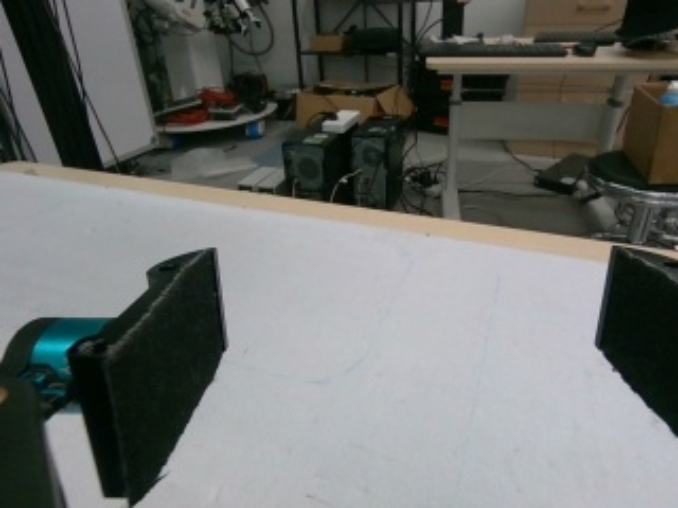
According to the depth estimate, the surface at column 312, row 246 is 0.42m from the camera.
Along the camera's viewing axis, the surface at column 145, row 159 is 2.74m out.
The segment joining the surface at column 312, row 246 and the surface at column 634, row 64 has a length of 1.25m.
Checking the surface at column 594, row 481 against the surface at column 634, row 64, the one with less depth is the surface at column 594, row 481.
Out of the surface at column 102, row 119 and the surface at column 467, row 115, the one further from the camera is the surface at column 102, row 119.
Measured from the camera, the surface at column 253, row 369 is 0.29m away.
